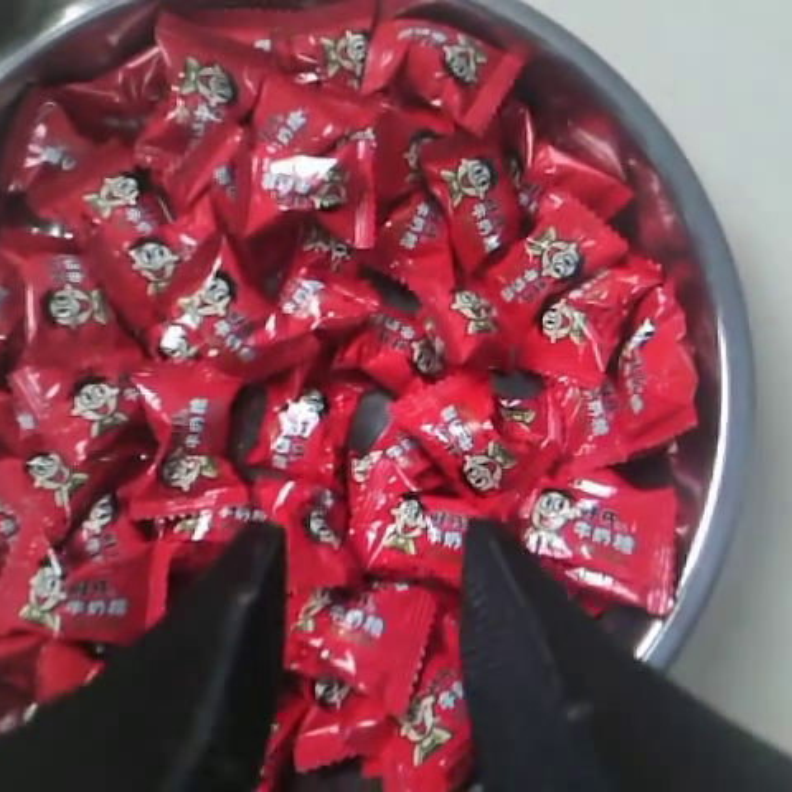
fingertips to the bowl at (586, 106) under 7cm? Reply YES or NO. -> NO
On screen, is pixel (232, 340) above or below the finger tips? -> above
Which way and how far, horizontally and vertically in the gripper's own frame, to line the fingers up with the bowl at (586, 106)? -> right 5.9cm / up 5.9cm
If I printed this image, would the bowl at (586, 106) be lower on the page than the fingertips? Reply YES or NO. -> NO
